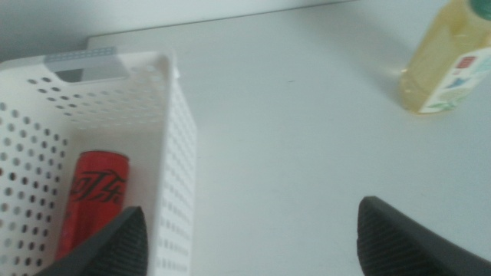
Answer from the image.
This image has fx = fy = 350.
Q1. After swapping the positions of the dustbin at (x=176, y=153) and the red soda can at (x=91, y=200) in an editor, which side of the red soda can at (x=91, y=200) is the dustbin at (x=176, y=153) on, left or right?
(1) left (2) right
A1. 1

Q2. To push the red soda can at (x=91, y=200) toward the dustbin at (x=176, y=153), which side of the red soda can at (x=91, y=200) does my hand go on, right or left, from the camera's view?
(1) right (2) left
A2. 2

